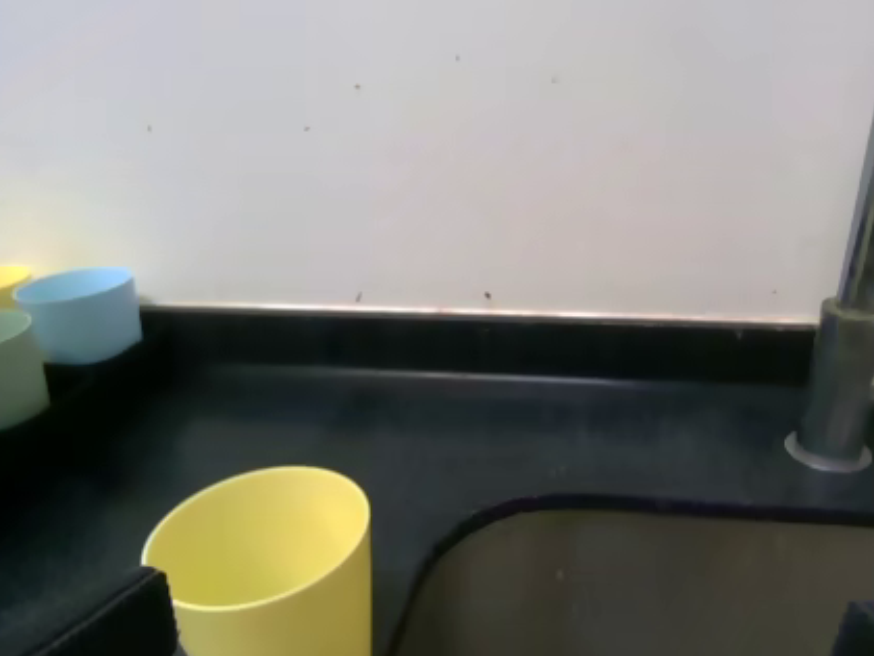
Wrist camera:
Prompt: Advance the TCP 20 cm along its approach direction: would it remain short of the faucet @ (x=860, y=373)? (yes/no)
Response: Yes.

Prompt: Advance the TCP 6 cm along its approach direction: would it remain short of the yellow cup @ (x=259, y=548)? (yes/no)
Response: Yes.

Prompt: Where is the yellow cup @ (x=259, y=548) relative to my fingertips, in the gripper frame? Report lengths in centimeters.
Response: left by 10, down by 12, forward by 14

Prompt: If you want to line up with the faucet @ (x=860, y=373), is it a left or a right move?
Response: right

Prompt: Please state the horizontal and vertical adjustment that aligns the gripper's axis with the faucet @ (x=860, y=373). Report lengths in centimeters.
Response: right by 20, down by 10

